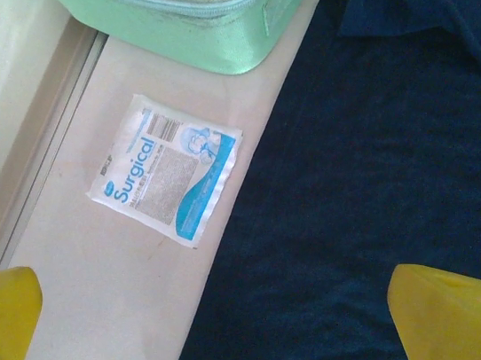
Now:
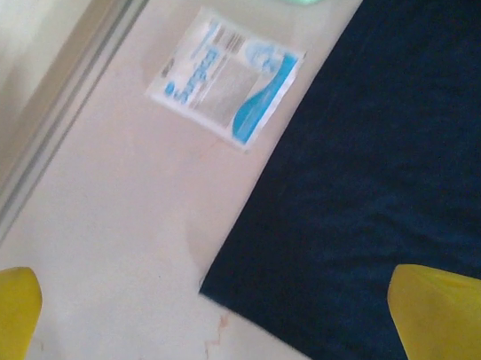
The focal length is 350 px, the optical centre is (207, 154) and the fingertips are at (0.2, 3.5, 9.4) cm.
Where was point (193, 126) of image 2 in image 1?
[137, 227]
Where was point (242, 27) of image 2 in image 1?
[176, 111]
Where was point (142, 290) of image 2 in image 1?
out of view
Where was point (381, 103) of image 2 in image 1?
[325, 176]
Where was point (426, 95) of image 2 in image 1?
[373, 159]
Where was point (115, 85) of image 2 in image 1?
[59, 190]
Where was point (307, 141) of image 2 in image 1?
[253, 229]
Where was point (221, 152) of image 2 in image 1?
[168, 252]
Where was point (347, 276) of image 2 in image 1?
out of view
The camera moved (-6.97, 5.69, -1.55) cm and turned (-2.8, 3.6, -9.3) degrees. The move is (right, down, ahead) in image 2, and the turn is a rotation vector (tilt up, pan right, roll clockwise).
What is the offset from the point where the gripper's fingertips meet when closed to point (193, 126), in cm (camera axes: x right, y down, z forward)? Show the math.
Match in image 1: (137, 227)
Lens distortion: small
Without the rotation = (137, 227) rotated by (2.8, -3.6, 9.3) degrees = (105, 196)
Shift in x = 105 - 193 = -88 px
Pixels from centre = 105 - 207 = -102 px
Depth = (focal length * move right - pixels from centre * move ahead) / shift = (350 * (-6.97) - (-102) * (-1.55)) / (-88) = (-2439.5 - 158.1) / (-88) = -2597.6 / (-88) = 29.5 cm
Right of the camera = (x - centre x) * depth / focal length = (193 - 207) * 29.5 / 350 = -1.2 cm
Down from the camera = (y - centre y) * depth / focal length = (126 - 154) * 29.5 / 350 = -2.4 cm
From the fingertips = (right, down, depth) - fingertips = (-1.2, -2.4, 29.5) - (0.2, 3.5, 9.4) = (-1.4, -5.9, 20.1) cm
Is that point where the fingertips would close? no
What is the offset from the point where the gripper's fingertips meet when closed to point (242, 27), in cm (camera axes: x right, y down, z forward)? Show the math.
Match in image 1: (176, 111)
Lens distortion: small
Without the rotation = (176, 111) rotated by (2.8, -3.6, 9.3) degrees = (162, 87)
Shift in x = 162 - 242 = -80 px
Pixels from centre = 162 - 207 = -45 px
Depth = (focal length * move right - pixels from centre * move ahead) / shift = (350 * (-6.97) - (-45) * (-1.55)) / (-80) = (-2439.5 - 69.75) / (-80) = -2509.25 / (-80) = 31.4 cm
Right of the camera = (x - centre x) * depth / focal length = (242 - 207) * 31.4 / 350 = 3.1 cm
Down from the camera = (y - centre y) * depth / focal length = (27 - 154) * 31.4 / 350 = -11.4 cm
From the fingertips = (right, down, depth) - fingertips = (3.1, -11.4, 31.4) - (0.2, 3.5, 9.4) = (2.9, -14.9, 22.0) cm
Is that point where the fingertips would close? no
